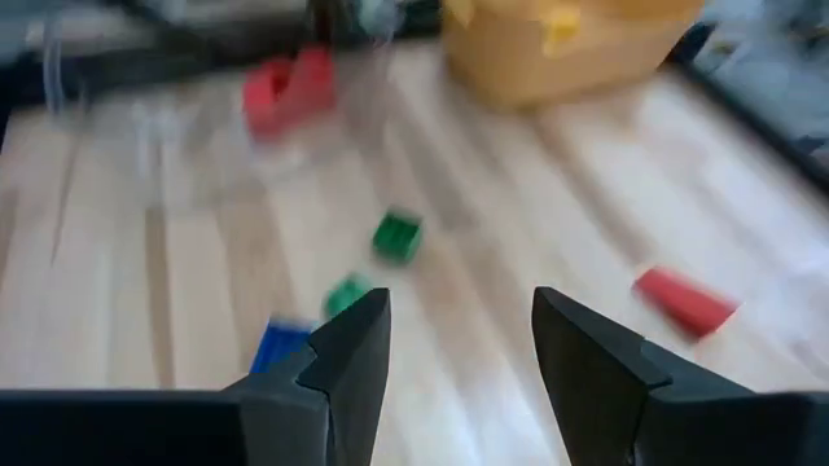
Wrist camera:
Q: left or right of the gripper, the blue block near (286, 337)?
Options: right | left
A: left
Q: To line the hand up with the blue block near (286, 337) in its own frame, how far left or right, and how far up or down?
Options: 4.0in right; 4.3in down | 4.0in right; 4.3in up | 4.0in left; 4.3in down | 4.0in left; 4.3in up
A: 4.0in left; 4.3in down
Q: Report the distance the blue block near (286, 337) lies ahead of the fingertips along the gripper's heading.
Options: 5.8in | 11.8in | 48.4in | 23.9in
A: 5.8in
